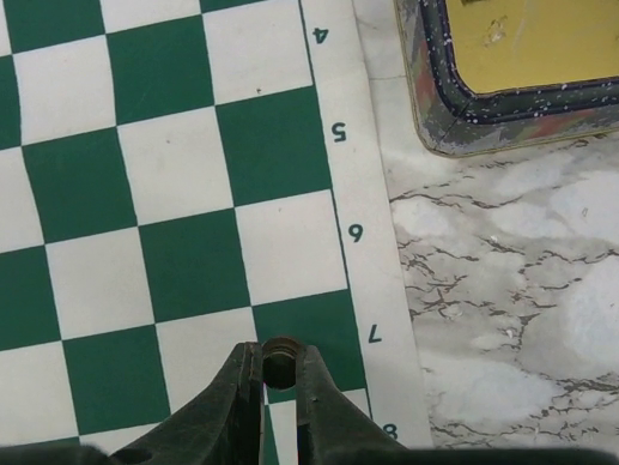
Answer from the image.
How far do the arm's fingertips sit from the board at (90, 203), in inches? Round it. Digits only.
4
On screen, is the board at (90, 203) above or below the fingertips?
above
